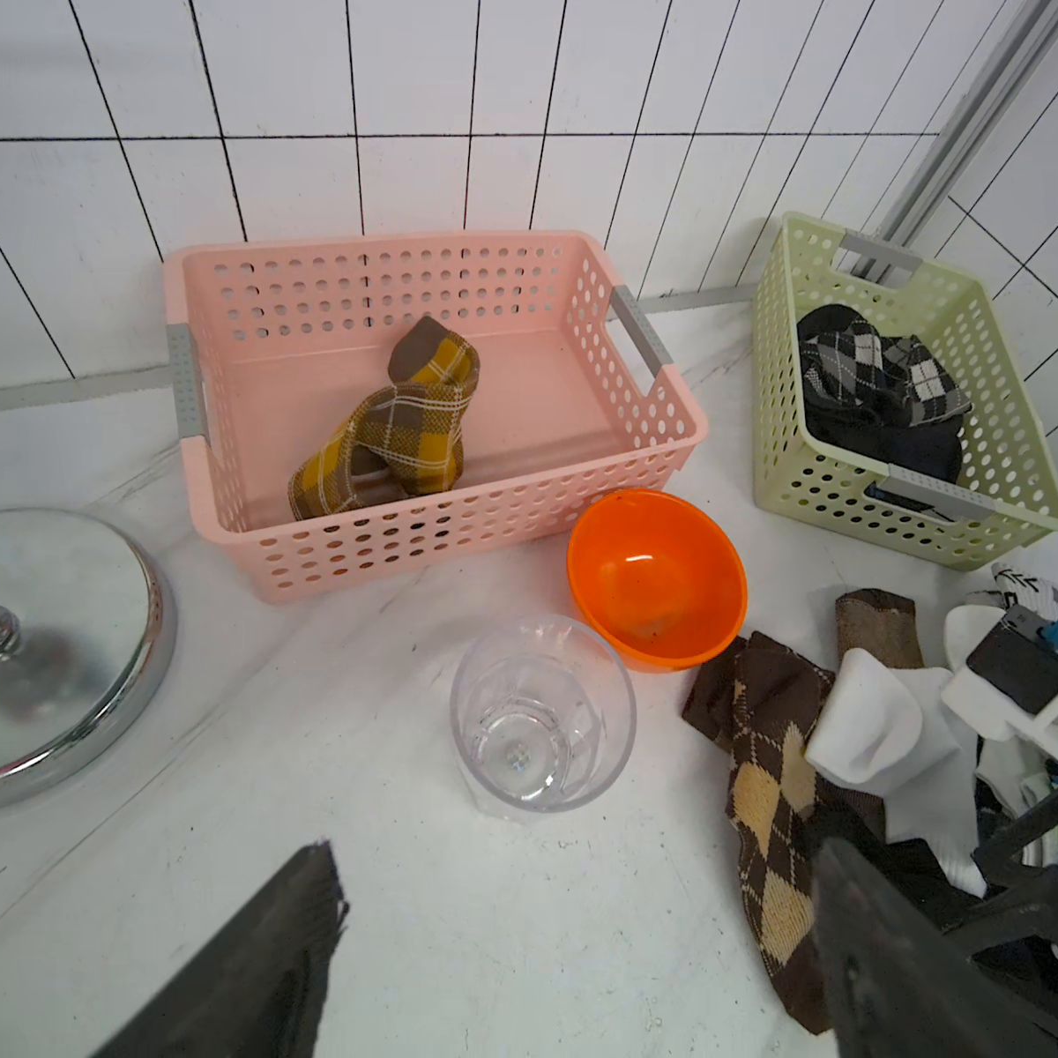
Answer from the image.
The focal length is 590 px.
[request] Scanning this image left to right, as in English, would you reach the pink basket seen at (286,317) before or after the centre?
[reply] before
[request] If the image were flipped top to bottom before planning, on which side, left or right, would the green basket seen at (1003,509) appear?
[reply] right
